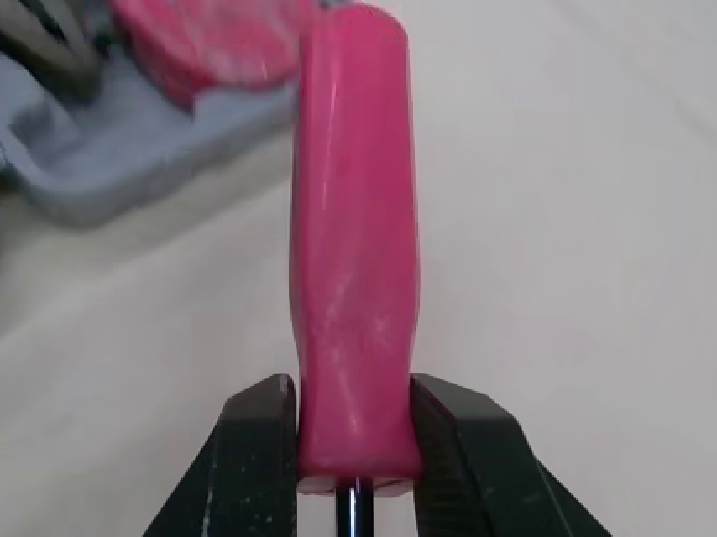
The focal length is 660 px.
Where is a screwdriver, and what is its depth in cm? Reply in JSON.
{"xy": [353, 180], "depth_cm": 10.3}
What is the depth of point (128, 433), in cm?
15.8
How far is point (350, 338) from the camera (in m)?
0.09
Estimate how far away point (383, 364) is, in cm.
9.3
